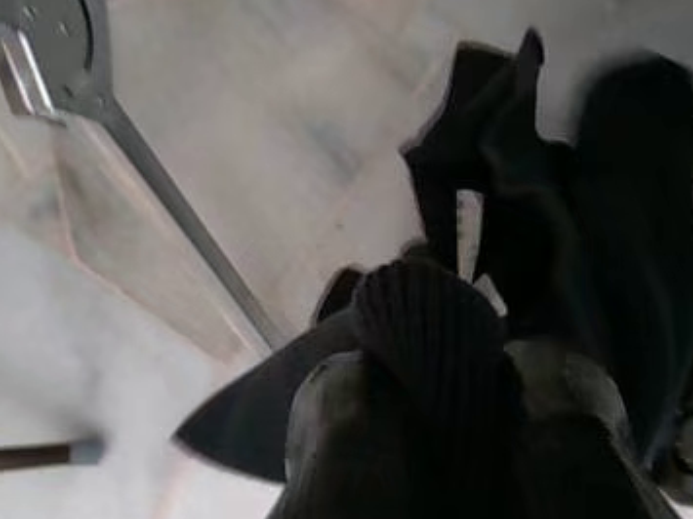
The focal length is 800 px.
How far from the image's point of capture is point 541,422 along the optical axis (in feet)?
0.228

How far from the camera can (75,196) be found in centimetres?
73.4

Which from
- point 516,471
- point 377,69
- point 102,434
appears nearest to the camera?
point 516,471

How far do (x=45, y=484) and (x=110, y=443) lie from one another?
0.088m

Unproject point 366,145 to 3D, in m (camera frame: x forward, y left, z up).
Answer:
(0.653, -0.017, 0.091)

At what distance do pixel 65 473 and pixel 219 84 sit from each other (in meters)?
0.394

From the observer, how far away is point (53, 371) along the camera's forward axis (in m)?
0.752

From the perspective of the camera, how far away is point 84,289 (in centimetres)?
73.6

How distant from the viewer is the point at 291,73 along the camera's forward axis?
0.667 meters

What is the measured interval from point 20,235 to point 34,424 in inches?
7.13

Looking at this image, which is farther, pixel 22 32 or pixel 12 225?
pixel 12 225

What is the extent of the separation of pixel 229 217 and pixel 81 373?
213 mm

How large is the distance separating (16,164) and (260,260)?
0.263m

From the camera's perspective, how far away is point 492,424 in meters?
0.076

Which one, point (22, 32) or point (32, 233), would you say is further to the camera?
point (32, 233)

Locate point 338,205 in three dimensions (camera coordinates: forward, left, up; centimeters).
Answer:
(66.0, 0.5, 4.3)

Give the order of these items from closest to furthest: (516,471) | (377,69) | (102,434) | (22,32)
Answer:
(516,471) < (22,32) < (377,69) < (102,434)

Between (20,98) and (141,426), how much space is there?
1.408 feet

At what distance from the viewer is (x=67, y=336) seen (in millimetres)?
745

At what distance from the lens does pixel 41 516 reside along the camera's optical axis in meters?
0.767

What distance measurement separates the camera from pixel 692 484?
0.320 m

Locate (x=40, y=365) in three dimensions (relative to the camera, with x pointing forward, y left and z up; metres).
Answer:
(0.757, 0.290, -0.102)
